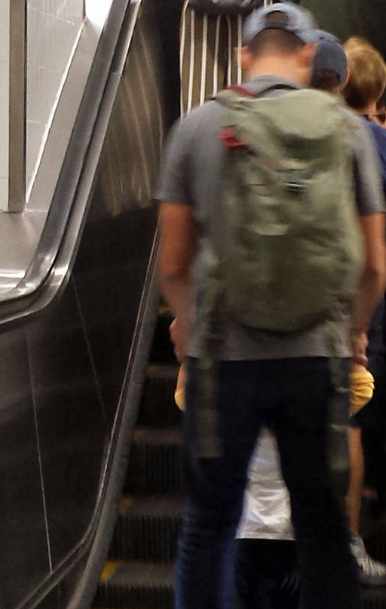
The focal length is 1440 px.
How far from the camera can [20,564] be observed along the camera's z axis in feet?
13.2

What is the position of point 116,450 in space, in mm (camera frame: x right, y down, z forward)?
(-272, 514, 5177)

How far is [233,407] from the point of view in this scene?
307 cm

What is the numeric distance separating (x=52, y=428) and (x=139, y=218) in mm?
1661

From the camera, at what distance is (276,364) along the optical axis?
303 cm

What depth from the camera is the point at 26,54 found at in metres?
5.27

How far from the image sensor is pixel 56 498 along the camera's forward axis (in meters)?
4.48

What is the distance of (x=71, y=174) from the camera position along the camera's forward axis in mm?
5112

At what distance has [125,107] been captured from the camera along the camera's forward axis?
5.89m

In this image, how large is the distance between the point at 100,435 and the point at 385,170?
1559 millimetres

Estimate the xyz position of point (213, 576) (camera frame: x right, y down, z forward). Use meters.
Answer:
(0.05, 0.59, 3.19)

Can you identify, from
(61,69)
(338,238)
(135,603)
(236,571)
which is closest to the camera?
(338,238)

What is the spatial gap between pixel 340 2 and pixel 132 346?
1550 mm

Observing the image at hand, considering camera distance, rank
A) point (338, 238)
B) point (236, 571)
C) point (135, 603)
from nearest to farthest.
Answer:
point (338, 238)
point (236, 571)
point (135, 603)

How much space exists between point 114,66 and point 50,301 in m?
1.54

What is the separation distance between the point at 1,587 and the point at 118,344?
177 cm

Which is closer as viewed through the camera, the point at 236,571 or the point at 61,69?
the point at 236,571

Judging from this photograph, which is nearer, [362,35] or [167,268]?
[167,268]

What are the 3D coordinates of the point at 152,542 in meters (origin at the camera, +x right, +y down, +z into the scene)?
(-0.14, 0.80, 4.94)

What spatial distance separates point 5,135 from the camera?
523cm

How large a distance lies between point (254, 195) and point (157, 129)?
12.1 feet

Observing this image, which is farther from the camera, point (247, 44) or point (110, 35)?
point (110, 35)

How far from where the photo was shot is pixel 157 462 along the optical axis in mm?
5237
